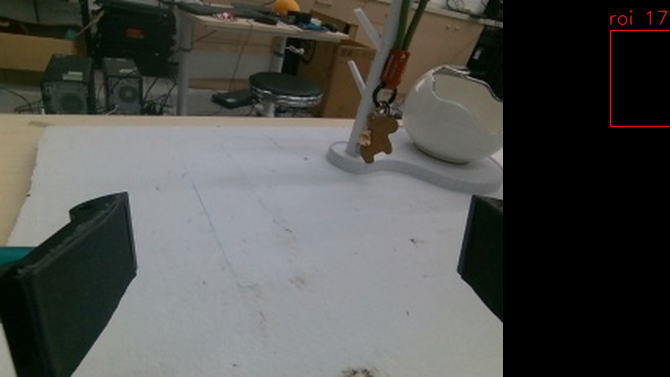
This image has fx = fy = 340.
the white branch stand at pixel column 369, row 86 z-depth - 0.37 m
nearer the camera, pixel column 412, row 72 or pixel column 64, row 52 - pixel column 64, row 52
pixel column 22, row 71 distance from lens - 2.51 m
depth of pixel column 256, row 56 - 2.51 m
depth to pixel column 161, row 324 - 0.20 m
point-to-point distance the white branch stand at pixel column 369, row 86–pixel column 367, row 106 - 0.02 m
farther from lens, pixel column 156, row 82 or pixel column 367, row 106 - pixel column 156, row 82
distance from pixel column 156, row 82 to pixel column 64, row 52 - 0.64 m
